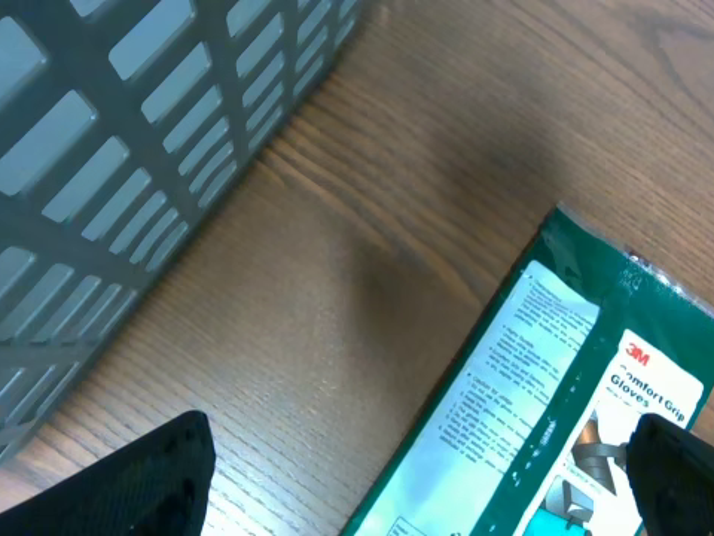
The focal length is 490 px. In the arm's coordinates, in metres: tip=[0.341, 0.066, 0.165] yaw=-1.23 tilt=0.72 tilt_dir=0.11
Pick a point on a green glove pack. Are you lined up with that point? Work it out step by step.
Green glove pack: pixel (598, 347)
Spot straight below the gripper: (354, 408)
Offset right in the image ≈ 0.139 m
Offset up in the image ≈ 0.035 m
Image right, in the arm's axes = (cos(yaw), sin(yaw)) = (cos(-1.23), sin(-1.23)) = (0.334, -0.942)
Image up, in the arm's axes = (-sin(yaw), cos(yaw)) = (0.942, 0.334)
Move = offset right × image right + offset up × image up = 0.139 × (0.334, -0.942) + 0.035 × (0.942, 0.334) = (0.079, -0.119) m
Goal = tip + move = (0.341, 0.066) + (0.079, -0.119) = (0.420, -0.053) m
Length of the move = √(0.079² + (-0.119)²) = 0.143 m
Lined up (within 0.02 m)? 0.143 ≥ 0.02, so no
